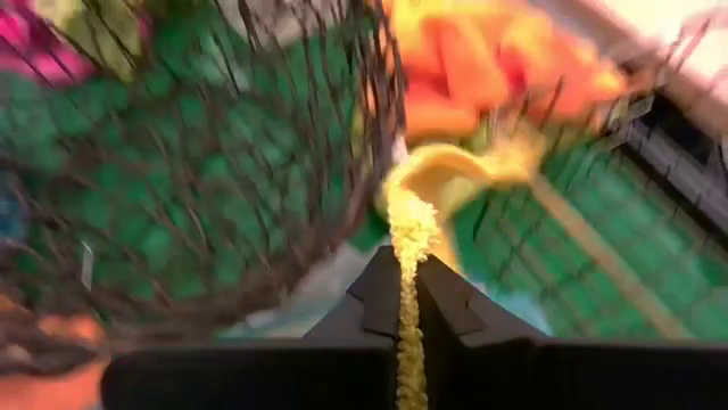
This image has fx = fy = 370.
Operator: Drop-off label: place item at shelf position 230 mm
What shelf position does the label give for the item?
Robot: 230 mm
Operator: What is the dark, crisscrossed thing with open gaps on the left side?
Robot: It is a mesh or net, with the green surface showing through its gaps.
Operator: Depth estimate for the point at (411,246), please. Answer in centimetres.
Robot: Around 9.3 cm.
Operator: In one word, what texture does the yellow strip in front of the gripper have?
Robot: Fuzzy
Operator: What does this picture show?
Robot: A blurry close-up from a gripper camera shows a fuzzy yellow strip at the gripper, with dark netting, a green surface and bright orange material around it.
